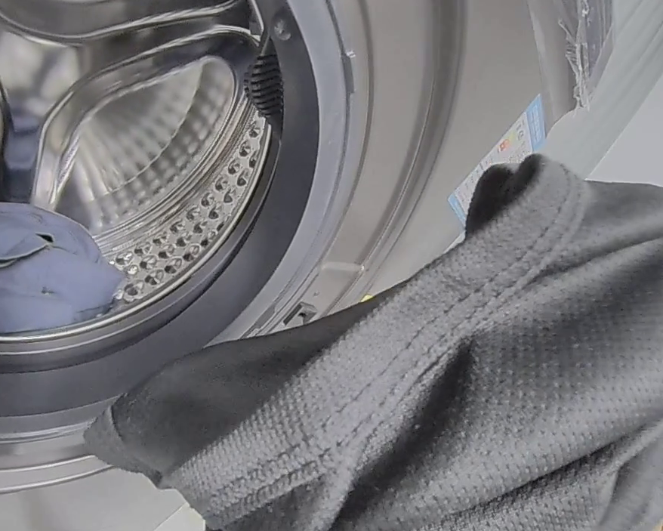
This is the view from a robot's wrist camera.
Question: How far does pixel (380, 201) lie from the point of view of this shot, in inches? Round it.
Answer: 10 inches

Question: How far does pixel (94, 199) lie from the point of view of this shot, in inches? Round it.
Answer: 17 inches

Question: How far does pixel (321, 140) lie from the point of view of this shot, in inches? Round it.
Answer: 7 inches

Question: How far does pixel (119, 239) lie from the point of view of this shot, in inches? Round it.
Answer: 19 inches

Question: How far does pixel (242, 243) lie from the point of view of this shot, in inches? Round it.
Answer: 11 inches

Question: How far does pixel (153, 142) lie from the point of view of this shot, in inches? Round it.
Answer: 17 inches

